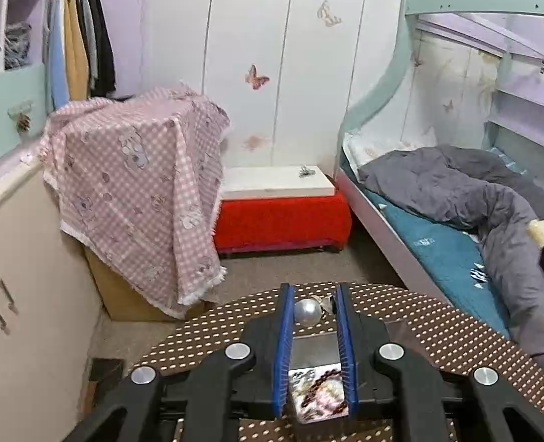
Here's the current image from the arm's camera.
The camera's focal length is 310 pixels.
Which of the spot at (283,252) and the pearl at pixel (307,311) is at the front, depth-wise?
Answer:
The pearl at pixel (307,311).
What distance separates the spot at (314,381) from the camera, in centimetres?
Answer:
30.5 centimetres.
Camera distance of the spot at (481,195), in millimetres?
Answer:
1000 millimetres.
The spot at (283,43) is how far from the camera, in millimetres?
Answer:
1391 millimetres.
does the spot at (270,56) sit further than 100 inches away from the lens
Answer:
No.
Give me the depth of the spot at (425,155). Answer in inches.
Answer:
57.1 inches.
